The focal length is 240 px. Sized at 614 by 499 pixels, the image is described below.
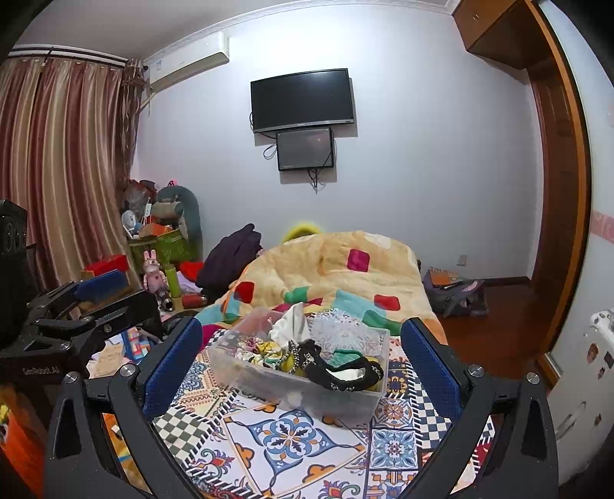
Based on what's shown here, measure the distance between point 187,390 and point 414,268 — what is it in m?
0.901

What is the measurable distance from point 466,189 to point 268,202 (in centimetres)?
156.5

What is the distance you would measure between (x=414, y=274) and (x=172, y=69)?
8.192 ft

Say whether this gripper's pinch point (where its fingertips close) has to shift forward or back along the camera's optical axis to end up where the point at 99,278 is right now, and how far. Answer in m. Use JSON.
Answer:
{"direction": "forward", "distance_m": 0.038}

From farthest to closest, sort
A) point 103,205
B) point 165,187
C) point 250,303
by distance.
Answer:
1. point 165,187
2. point 103,205
3. point 250,303

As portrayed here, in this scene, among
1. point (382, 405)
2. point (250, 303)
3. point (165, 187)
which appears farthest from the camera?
point (165, 187)

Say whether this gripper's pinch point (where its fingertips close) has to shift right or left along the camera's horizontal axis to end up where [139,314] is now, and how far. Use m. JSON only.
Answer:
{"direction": "left", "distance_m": 0.100}

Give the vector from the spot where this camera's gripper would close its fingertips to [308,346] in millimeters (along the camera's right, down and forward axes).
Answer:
(10, 91, 185)

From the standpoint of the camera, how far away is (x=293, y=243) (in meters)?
1.045

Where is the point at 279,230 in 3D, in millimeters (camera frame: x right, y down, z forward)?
(-161, -194, 1863)

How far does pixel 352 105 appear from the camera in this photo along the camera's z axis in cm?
138.1

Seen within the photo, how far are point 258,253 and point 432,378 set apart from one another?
1.126 metres

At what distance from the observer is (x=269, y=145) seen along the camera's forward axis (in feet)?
5.429

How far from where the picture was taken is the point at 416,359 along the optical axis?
0.090 metres

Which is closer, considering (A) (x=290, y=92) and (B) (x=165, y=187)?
(A) (x=290, y=92)

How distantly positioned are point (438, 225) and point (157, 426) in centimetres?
191.5

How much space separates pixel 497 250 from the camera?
59.86 inches

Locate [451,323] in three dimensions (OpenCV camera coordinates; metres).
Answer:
(1.002, 0.454, 1.303)

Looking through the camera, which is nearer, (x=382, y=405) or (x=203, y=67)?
(x=382, y=405)

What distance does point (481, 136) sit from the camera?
1262mm

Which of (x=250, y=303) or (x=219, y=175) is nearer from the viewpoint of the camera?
(x=250, y=303)

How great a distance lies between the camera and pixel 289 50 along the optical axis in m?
1.355

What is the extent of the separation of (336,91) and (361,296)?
1.418m

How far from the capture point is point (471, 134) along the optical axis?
1.284 meters

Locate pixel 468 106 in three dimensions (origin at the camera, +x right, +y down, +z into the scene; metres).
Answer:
(1.295, -1.145, 1.209)

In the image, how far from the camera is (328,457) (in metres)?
0.212

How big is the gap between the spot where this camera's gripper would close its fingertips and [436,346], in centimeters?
7.3
